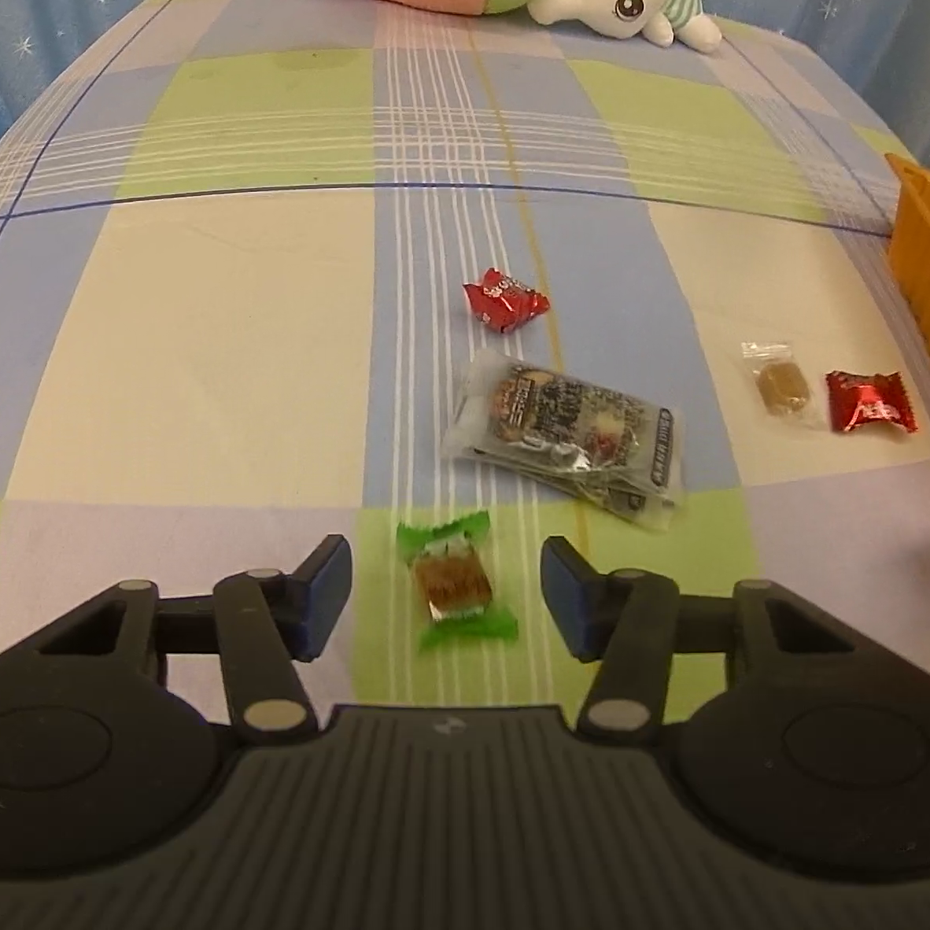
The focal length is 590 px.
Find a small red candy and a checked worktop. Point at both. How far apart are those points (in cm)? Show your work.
Small red candy: at (503, 300), depth ≈ 23.4 cm
Checked worktop: at (147, 348), depth ≈ 22.5 cm
Gap in the image plane ≈ 15.0 cm
Depth gap = 23.4 − 22.5 = 0.9 cm
Straight-line distance = √(gap in the image plane² + depth gap²) = √(15.0² + 0.9²) = 15.0 cm
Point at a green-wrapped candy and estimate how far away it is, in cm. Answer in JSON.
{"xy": [455, 582], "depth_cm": 17.3}
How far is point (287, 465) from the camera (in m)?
0.204
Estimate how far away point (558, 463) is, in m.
0.191
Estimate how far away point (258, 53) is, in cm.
36.9
